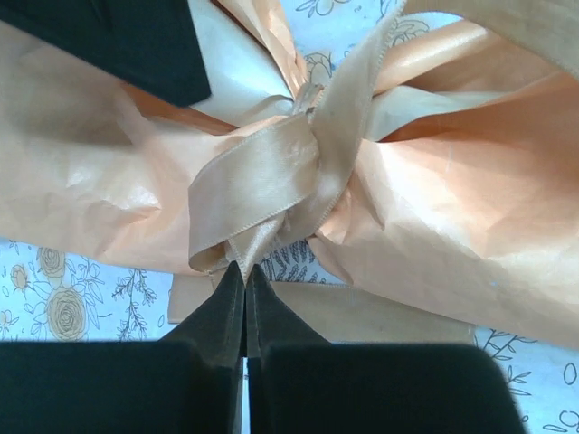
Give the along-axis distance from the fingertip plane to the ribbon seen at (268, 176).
7 millimeters.

